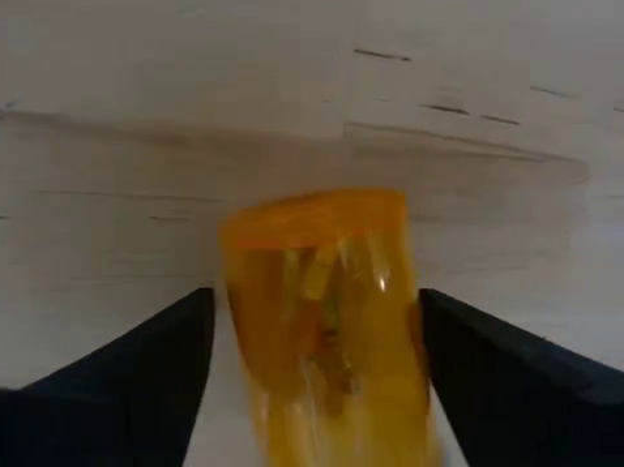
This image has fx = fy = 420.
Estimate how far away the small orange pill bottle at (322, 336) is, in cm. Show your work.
Actual size ≈ 4.1 cm
Edge pixels: (238, 348), (419, 323)
Size in pixels = sqrt((419 - 238)^2 + (348 - 323)^2) = 183 px
Depth = focal length * actual size / size in pixels = 420 * 4.1 / 183 = 9.4 cm
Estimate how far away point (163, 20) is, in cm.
9.1
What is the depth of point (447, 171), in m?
0.11
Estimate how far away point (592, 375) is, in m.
0.06
